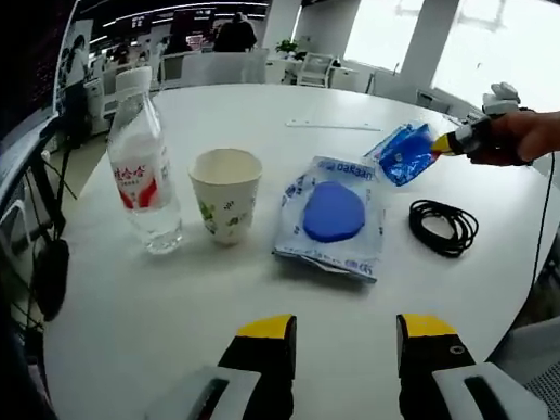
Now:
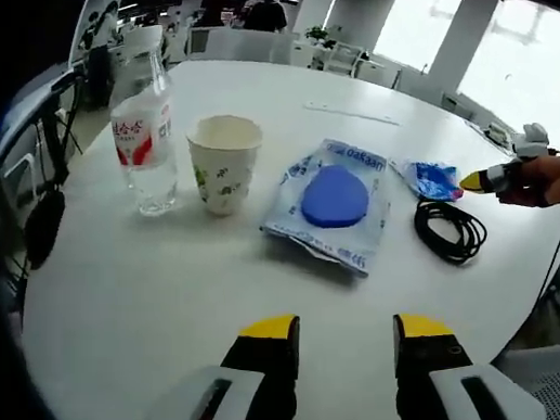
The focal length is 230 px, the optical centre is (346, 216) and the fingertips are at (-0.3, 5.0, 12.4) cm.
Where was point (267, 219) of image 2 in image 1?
[276, 243]
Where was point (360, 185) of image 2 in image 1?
[354, 196]
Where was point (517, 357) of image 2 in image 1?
[521, 334]
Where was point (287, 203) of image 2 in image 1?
[290, 224]
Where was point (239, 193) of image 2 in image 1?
[245, 222]
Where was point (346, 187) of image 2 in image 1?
[341, 200]
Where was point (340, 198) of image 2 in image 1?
[338, 212]
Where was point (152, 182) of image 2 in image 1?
[158, 222]
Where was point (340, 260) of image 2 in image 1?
[349, 270]
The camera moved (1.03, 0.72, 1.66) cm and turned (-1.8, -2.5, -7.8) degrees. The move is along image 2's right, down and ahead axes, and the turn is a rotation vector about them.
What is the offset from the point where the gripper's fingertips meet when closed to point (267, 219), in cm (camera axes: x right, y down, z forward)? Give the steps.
In image 1: (276, 243)
Lens distortion: small
Without the rotation = (276, 243) rotated by (1.8, 2.5, 7.8) degrees = (284, 227)
Disparity in x = 284 - 267 = 17 px
Pixels from centre = 284 - 346 = -62 px
Depth = (focal length * move right - pixels from centre * move ahead) / disparity = (230 * 1.03 - (-62) * 1.66) / 17 = (236.9 - (-102.92)) / 17 = 339.82 / 17 = 20.0 cm
Right of the camera ≈ -7.3 cm
Down from the camera ≈ 0.3 cm
Offset = (right, down, depth) - fingertips = (-7.3, 0.3, 20.0) - (-0.3, 5.0, 12.4) = (-7.0, -4.7, 7.6) cm
Between the fingers? no
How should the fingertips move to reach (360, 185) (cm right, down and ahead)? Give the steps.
In image 1: (354, 196)
Lens distortion: small
Without the rotation = (354, 196) rotated by (1.8, 2.5, 7.8) degrees = (367, 191)
Disparity in x = 367 - 360 = 7 px, too small to triangulate
Depth ≈ 29.8 cm
Right of the camera = (x - centre x) * depth / focal length = (360 - 346) * 29.8 / 230 = 1.8 cm
Down from the camera = (y - centre y) * depth / focal length = (185 - 216) * 29.8 / 230 = -4.0 cm
Offset = (right, down, depth) - fingertips = (1.8, -4.0, 29.8) - (-0.3, 5.0, 12.4) = (2.1, -9.0, 17.4) cm
Between the fingers? no
